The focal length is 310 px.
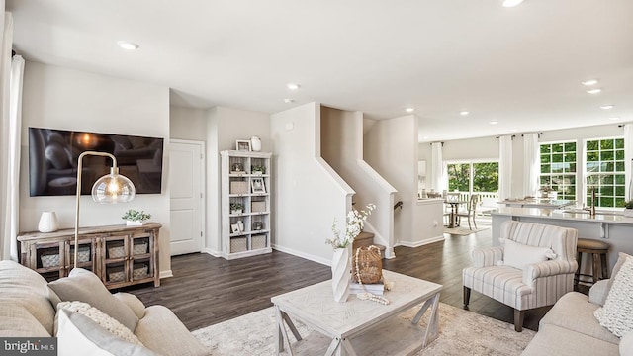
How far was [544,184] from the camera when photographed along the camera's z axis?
8633mm

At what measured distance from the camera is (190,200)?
5652 millimetres

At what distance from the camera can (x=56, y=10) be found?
238cm

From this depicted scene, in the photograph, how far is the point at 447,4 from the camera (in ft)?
7.47

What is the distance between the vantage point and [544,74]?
3.79 m

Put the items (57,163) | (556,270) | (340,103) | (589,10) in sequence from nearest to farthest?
(589,10) < (556,270) < (57,163) < (340,103)

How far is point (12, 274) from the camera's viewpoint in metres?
1.51

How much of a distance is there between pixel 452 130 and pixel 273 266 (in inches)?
241

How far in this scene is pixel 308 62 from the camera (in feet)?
11.2

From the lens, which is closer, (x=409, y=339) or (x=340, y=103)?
(x=409, y=339)

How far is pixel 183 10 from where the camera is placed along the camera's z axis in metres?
2.38

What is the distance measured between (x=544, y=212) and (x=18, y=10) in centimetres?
622

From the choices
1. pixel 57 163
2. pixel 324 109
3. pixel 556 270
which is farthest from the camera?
pixel 324 109

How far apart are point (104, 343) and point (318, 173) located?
4.29 meters

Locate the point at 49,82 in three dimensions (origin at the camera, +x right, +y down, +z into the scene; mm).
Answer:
(-3015, -1080, 3516)

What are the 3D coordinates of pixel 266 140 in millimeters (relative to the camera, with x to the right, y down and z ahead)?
(-980, -728, 6098)

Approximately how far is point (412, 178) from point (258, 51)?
4276mm

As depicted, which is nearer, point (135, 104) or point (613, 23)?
point (613, 23)

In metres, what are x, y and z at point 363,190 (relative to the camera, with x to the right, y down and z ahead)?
(0.92, 0.24, 6.06)

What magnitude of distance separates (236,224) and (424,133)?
20.1ft

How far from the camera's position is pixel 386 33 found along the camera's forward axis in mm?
2727

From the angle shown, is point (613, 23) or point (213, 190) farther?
point (213, 190)

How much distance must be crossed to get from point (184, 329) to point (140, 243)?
2.33m
